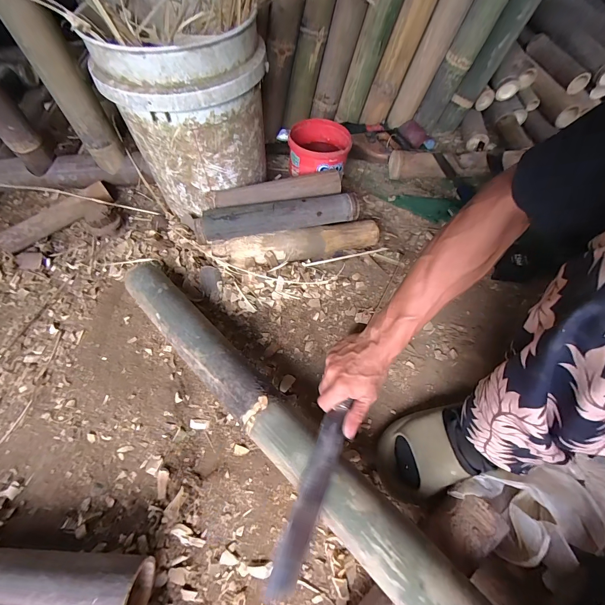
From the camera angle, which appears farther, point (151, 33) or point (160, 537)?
point (151, 33)

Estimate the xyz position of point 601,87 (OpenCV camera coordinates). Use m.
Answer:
(0.831, -0.599, 0.883)

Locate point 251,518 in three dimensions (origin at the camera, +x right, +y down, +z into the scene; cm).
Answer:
(-7.4, 31.4, 46.2)

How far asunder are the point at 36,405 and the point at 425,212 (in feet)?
2.892

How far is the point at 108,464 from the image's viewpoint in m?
0.493

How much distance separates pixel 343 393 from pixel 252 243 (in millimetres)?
379

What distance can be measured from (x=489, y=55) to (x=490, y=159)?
25.0 cm

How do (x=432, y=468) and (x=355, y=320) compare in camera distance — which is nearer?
(x=432, y=468)

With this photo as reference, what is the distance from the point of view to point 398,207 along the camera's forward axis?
79.1 centimetres

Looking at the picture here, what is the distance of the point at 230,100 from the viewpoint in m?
0.538

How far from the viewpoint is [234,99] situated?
54.3cm

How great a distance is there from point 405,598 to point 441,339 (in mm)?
405

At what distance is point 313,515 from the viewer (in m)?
0.364

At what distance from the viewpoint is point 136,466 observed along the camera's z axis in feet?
1.623

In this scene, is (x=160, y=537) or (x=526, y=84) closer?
(x=160, y=537)

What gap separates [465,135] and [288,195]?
66.5 cm

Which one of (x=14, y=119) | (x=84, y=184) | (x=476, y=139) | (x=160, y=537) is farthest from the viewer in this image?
(x=476, y=139)

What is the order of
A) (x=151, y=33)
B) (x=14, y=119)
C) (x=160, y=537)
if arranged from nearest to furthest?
(x=160, y=537)
(x=151, y=33)
(x=14, y=119)

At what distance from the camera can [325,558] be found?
1.436ft

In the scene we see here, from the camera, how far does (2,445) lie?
1.665ft

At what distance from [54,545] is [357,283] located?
63.5cm

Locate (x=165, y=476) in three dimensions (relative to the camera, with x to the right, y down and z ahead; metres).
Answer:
(-0.210, 0.267, 0.486)

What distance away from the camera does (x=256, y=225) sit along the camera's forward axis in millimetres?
640
